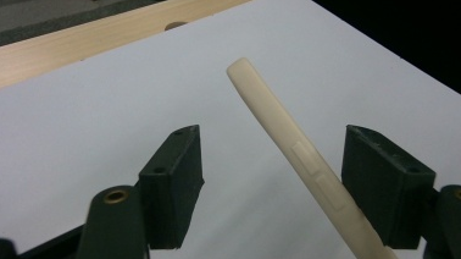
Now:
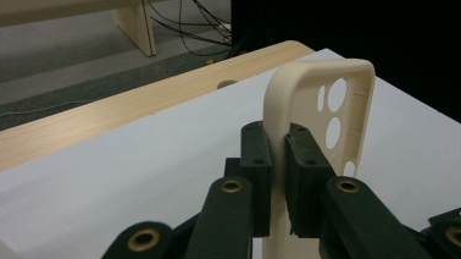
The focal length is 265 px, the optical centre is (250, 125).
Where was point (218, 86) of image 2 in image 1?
[166, 27]
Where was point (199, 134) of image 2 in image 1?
[141, 83]
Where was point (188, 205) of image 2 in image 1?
[129, 163]
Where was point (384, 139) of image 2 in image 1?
[346, 86]
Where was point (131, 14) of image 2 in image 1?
out of view
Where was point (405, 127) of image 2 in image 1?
[368, 73]
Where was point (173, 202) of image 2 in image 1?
[111, 160]
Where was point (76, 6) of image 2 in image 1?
out of view
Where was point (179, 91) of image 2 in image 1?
[119, 33]
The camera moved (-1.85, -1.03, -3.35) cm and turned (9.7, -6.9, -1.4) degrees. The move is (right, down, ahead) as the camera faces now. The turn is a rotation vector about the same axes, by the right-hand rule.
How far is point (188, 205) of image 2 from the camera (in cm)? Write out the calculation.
In image 1: (129, 163)
Lens distortion: small
Corrected for the turn = (129, 163) rotated by (-9.7, 6.9, 1.4) degrees = (161, 205)
Disparity in x = 161 − 188 = -27 px
Pixels from centre = 161 − 250 = -89 px
Depth = (focal length × move right − pixels from centre × move ahead) / disparity = (265 × (-1.85) − (-89) × (-3.35)) / (-27) = (-490.25 − 298.15) / (-27) = -788.4 / (-27) = 29.2 cm
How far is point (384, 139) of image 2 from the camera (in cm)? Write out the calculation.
In image 1: (346, 86)
Lens distortion: small
Corrected for the turn = (346, 86) rotated by (-9.7, 6.9, 1.4) degrees = (383, 133)
Disparity in y = 133 − 139 = -6 px, too small to triangulate
Estimated depth ≈ 38.8 cm
